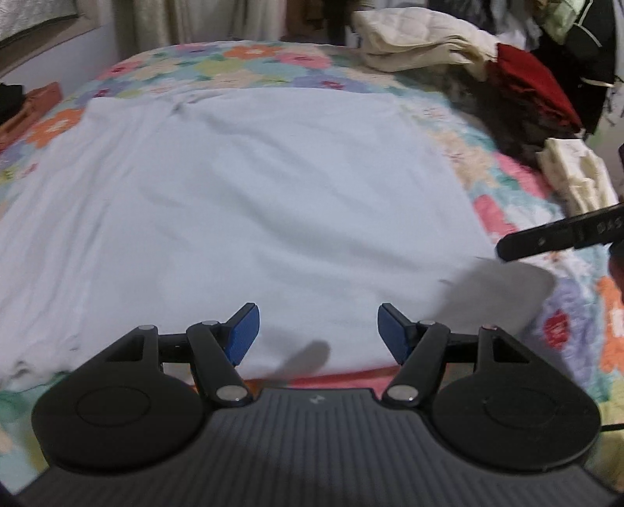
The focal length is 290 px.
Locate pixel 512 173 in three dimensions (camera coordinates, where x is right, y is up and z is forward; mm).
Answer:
(350, 120, 421)

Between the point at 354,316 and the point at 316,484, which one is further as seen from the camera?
the point at 354,316

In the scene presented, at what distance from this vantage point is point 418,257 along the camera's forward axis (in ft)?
0.85

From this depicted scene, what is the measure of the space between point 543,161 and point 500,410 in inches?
22.90

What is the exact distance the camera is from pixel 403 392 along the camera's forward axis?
0.195 feet

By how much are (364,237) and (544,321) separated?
0.748ft

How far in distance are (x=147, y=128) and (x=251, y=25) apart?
97.4 cm

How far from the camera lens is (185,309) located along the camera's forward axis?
0.705 feet

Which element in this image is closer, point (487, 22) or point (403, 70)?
point (403, 70)

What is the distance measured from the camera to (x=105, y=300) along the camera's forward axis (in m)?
0.21

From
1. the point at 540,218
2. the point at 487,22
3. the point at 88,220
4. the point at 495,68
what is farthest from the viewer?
the point at 487,22

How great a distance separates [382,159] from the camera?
1.250ft

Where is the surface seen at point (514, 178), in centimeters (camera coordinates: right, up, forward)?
(34.8, 11.0, 41.4)

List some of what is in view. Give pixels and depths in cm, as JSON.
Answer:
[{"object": "floral bedspread", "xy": [523, 218], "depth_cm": 34.9}, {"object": "red cloth", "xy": [534, 85], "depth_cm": 40.6}, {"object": "pale blue-white garment", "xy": [249, 203], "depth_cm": 29.8}]

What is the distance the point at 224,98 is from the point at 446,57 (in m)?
0.53

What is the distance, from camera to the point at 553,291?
0.839 feet

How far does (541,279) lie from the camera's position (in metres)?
0.27

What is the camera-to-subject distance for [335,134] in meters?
0.40
